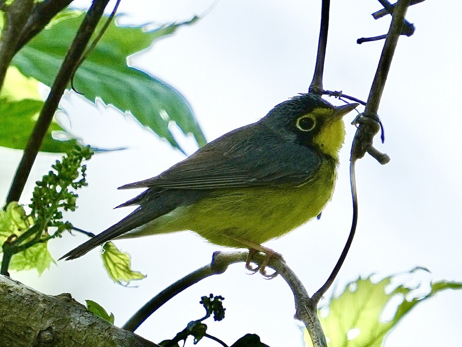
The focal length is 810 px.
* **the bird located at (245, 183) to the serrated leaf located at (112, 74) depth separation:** 8 centimetres
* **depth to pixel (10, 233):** 25 centimetres
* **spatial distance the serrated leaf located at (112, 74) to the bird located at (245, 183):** 10 centimetres
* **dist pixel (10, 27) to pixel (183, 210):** 14 centimetres
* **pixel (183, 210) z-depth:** 37 centimetres
